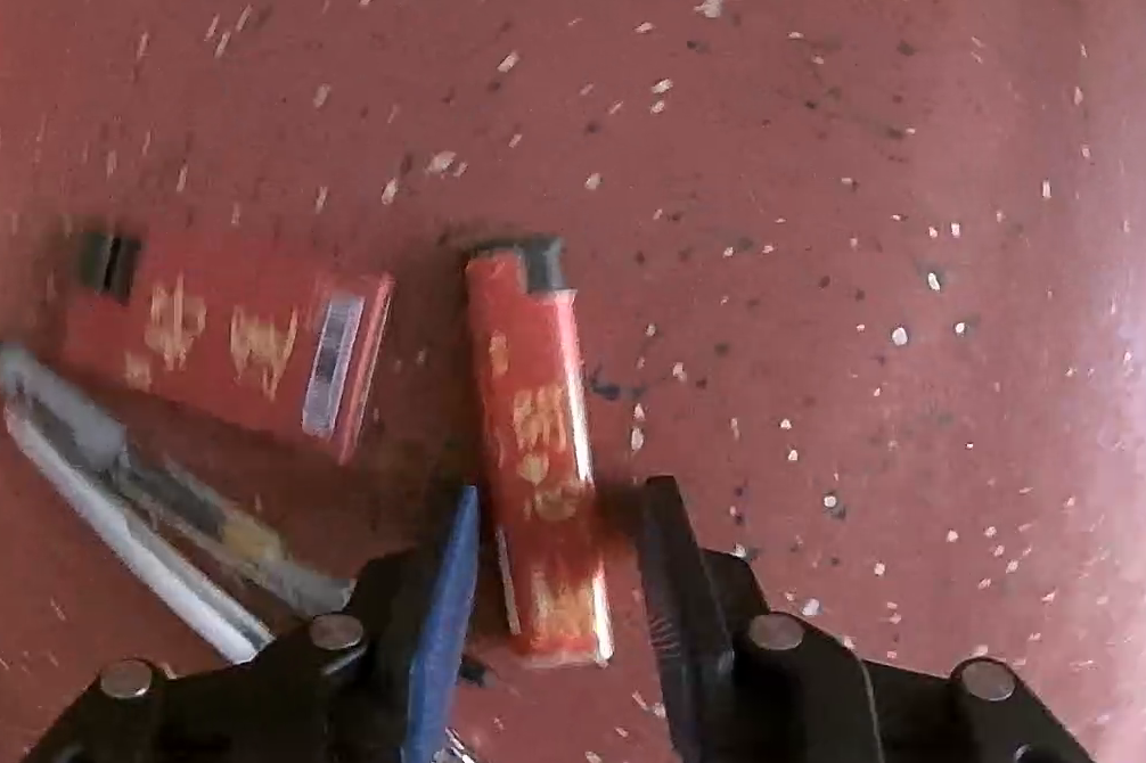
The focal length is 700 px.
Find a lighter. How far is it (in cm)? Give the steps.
Position in the image: (540, 407)
Endpoints: (511, 241), (562, 667)
Apparent size = √((562 − 511)² + (667 − 241)²) = 429 px
Actual size ≈ 9.7 cm
Depth = focal length × actual size / apparent size = 700 × 9.7 / 429 = 15.8 cm
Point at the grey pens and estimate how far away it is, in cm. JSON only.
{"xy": [91, 501], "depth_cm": 15.5}
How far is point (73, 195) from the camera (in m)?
0.168
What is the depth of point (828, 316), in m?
0.163
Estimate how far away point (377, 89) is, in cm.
16.8
